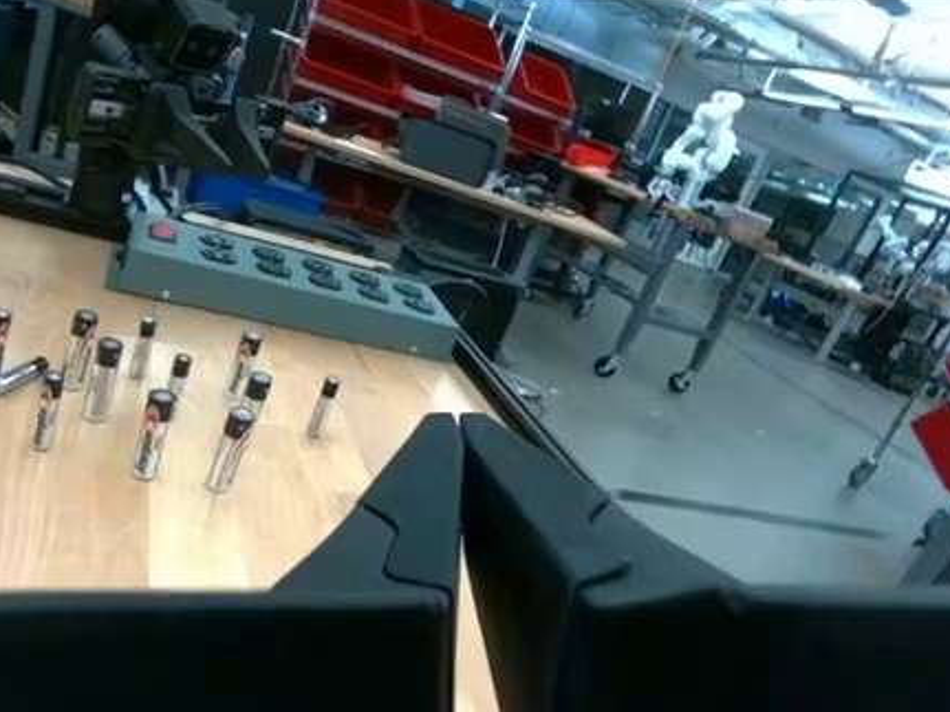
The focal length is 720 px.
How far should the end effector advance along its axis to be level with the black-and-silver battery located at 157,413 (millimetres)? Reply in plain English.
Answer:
The remaining forward travel before the fingers are even with the black-and-silver battery located at 157,413 is 238 mm.
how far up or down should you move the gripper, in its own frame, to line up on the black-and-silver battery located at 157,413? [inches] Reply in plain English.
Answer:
The TCP, moving up or down in the gripper's frame to center on the black-and-silver battery located at 157,413, needs to go 4.8 in down.
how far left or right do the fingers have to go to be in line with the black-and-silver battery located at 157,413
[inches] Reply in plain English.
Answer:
Taken left-right from the claw, the black-and-silver battery located at 157,413 is located 5.1 in to the left.
